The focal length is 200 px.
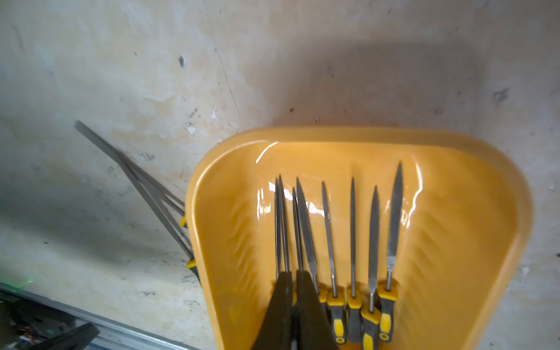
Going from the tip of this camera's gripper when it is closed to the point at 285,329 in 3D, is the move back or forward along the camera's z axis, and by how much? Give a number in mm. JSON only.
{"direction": "back", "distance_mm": 31}

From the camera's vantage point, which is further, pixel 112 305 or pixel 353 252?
pixel 112 305

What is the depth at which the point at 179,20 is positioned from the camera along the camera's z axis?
0.132 meters

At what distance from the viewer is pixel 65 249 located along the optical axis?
23.3cm

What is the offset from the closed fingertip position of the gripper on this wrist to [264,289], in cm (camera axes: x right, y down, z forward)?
(-2.5, 6.3, 10.7)

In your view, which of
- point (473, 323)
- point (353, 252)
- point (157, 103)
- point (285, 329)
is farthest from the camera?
point (353, 252)

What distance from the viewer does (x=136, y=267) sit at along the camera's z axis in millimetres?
228

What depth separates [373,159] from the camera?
0.147 m

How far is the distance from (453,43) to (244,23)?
13.0 cm

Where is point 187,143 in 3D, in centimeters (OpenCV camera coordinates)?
(-8.3, -2.2, 16.3)

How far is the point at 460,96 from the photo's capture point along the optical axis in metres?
0.128

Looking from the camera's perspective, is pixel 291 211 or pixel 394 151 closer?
pixel 394 151

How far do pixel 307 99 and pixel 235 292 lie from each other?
146 millimetres

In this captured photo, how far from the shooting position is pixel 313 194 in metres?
0.163

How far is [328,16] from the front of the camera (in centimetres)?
12.1

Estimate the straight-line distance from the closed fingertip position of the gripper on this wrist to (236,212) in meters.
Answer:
0.071

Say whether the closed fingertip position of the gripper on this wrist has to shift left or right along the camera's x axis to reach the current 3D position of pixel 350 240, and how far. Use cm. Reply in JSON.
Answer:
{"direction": "right", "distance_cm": 5.5}

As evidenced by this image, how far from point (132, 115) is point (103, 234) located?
14.3 centimetres

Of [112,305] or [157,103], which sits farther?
[112,305]

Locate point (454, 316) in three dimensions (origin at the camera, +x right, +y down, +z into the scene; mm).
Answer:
(107, 87, 125)

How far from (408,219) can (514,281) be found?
11.6 cm

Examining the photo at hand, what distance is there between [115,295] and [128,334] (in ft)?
0.247

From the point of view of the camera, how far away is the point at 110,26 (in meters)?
0.139

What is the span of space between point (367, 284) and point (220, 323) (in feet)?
0.442

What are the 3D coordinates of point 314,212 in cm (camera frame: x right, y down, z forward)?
(2.3, 3.3, 16.9)

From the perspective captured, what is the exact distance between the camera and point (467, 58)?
0.120m

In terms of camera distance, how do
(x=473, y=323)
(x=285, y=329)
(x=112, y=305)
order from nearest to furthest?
(x=285, y=329) < (x=473, y=323) < (x=112, y=305)
